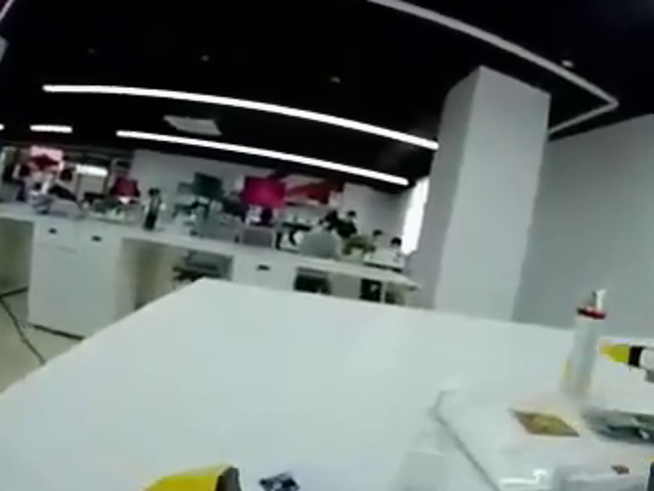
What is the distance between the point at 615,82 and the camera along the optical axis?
2544mm

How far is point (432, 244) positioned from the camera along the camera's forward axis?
3214 millimetres

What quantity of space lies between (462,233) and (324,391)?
2.751m

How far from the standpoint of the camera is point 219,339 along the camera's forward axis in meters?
0.553

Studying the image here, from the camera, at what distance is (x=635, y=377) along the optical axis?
601 millimetres

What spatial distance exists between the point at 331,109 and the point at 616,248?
3504mm

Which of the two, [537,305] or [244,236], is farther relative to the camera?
[244,236]

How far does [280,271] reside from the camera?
8.447 ft

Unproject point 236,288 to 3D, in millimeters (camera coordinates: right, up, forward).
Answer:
(-243, -107, 1051)

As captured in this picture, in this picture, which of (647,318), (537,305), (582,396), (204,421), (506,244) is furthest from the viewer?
(537,305)

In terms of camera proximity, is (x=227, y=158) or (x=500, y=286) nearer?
(x=500, y=286)

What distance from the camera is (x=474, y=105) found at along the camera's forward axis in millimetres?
2946

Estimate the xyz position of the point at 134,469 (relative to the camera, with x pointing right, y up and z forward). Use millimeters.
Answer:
(-137, -136, 213)

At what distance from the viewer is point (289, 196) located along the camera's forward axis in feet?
17.231

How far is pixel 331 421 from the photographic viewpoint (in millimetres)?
344

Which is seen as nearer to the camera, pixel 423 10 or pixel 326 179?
pixel 423 10

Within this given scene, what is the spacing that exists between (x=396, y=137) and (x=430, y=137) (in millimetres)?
419

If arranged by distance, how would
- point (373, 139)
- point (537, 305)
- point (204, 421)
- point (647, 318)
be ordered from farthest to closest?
1. point (373, 139)
2. point (537, 305)
3. point (647, 318)
4. point (204, 421)

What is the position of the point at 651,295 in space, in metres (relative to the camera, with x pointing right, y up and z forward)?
(2.316, -0.327, 2.209)

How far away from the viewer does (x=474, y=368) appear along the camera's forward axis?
0.587m

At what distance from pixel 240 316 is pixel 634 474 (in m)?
0.657

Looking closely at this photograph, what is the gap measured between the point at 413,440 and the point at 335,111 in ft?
15.655

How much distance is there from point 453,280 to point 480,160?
97.3 cm
